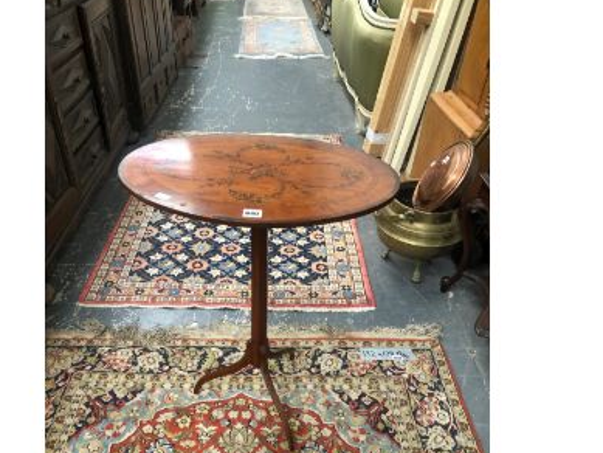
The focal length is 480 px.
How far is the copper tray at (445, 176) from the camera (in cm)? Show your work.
Edge pixels: (471, 141), (422, 211)
Actual size ≈ 35.8 cm
Size in the image = √((471 − 422)² + (211 − 141)²) = 85 px
Distance from the camera = focal length × actual size / size in the image = 480 × 35.8 / 85 = 202.2 cm
